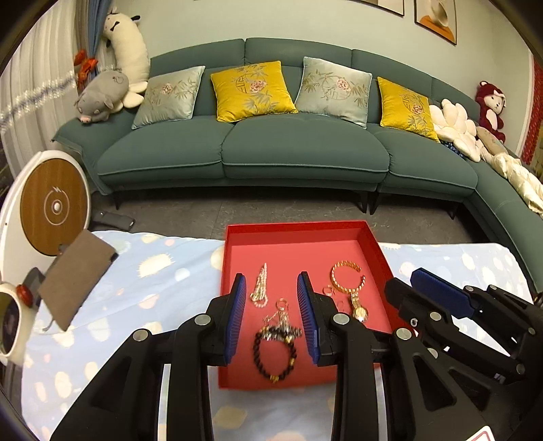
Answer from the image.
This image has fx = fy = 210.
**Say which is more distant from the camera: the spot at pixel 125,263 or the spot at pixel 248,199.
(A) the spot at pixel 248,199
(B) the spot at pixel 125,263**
(A)

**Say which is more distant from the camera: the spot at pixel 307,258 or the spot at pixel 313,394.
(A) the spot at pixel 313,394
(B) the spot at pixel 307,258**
(B)

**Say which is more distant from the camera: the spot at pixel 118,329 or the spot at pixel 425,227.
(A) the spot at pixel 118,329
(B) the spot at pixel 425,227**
(B)

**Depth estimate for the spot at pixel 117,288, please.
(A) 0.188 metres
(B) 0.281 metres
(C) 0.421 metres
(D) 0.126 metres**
(B)

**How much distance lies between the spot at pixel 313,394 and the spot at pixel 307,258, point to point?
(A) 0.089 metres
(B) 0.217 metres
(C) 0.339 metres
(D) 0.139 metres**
(B)

